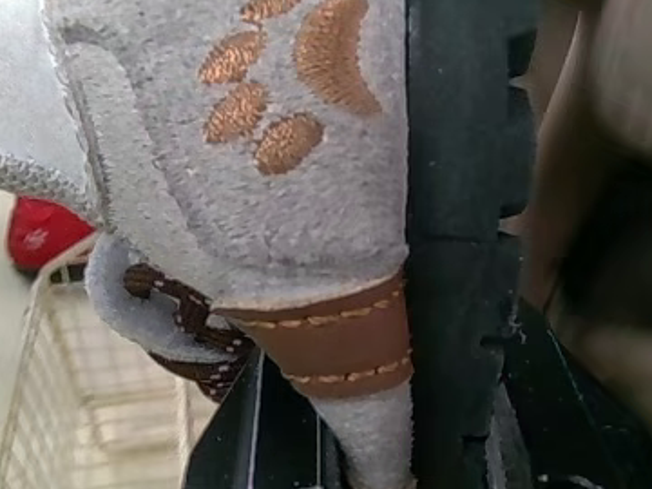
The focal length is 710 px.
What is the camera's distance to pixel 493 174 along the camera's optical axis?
0.189 feet

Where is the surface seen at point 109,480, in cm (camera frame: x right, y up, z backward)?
(-10.6, -11.6, -34.2)

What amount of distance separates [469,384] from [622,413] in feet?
0.056

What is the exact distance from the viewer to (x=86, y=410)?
38.1cm

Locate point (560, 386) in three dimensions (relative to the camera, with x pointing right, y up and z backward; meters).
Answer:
(0.024, -0.014, -0.070)

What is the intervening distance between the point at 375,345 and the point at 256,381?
1.9 cm

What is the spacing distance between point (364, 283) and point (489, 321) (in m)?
0.012

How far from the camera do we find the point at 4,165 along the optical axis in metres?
0.065

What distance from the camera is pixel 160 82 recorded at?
55 mm

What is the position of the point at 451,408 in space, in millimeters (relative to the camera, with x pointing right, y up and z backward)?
(11, -15, -63)

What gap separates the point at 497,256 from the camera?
2.32 inches

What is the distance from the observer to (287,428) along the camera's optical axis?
0.066 meters

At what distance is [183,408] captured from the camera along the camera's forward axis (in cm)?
37.5

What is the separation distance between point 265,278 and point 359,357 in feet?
0.034

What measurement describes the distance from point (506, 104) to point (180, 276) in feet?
0.101

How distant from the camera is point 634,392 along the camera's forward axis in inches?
3.16

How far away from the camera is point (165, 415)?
37.7cm
